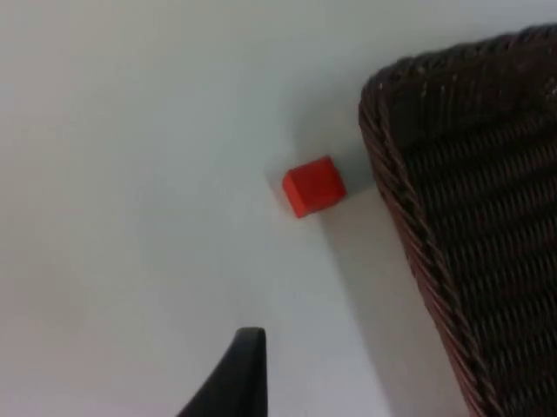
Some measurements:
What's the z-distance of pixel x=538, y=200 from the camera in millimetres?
Its depth is about 358mm.
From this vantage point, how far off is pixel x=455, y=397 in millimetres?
Somewhere near 331mm.
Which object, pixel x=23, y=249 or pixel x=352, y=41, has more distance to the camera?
Pixel x=352, y=41 is the farther one.
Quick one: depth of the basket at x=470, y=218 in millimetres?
The camera is 349mm from the basket at x=470, y=218.
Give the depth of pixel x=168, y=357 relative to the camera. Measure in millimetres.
316mm, roughly.
